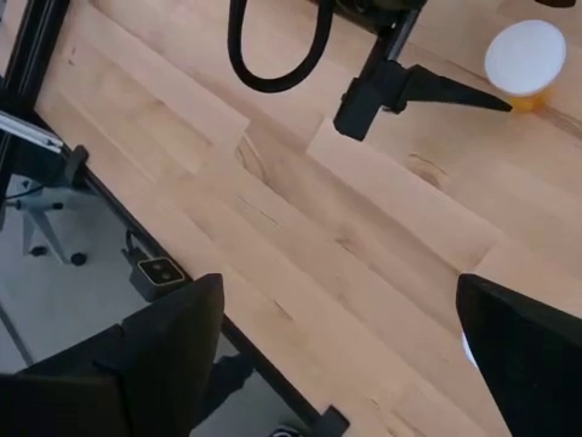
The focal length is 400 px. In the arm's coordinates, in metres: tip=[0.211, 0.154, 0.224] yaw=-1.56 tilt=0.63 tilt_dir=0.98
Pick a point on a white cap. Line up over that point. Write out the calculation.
White cap: pixel (526, 49)
Where the gripper would land: (473, 239)
Gap right in the picture ≈ 0.038 m
Gap up in the picture ≈ 0.122 m
Picture right, in the arm's axes = (cos(yaw), sin(yaw)) = (cos(-1.56), sin(-1.56)) = (0.011, -1.000)
Picture up, in the arm's axes = (-sin(yaw), cos(yaw)) = (1.000, 0.011)
Move = gap right × picture right + gap up × picture up = 0.038 × (0.011, -1.000) + 0.122 × (1.000, 0.011) = (0.122, -0.037) m
New position = tip + move = (0.211, 0.154) + (0.122, -0.037) = (0.333, 0.117) m
Distance to move = √(0.122² + (-0.037)²) = 0.127 m
Lined up before moving (within 0.02 m)? 0.127 ≥ 0.02, so no
